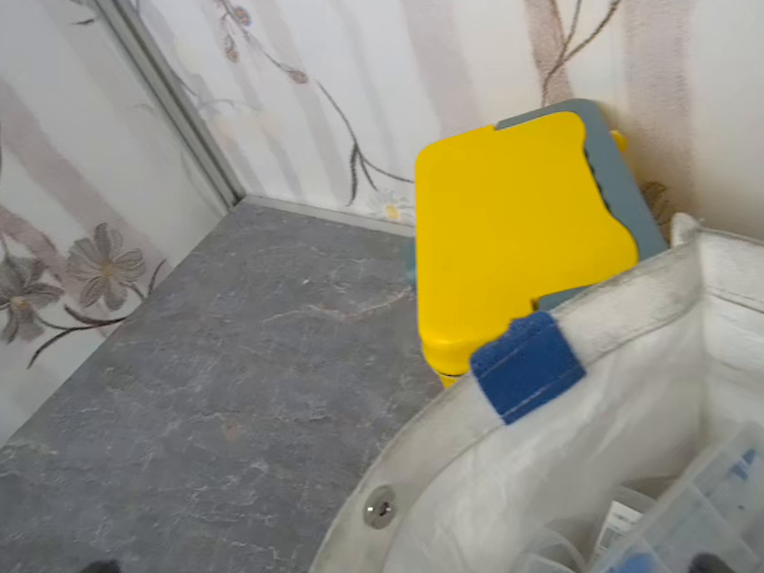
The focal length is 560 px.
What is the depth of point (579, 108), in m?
0.45
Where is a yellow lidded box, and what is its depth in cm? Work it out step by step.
Pixel: (514, 224)
Edge pixels: (417, 279), (624, 149)
Apparent size = √((624 - 417)² + (279 - 149)²) = 244 px
True size ≈ 17.0 cm
Distance = focal length · true size / apparent size = 560 · 17.0 / 244 = 39.0 cm
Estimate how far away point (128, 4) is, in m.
0.72
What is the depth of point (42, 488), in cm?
59.9
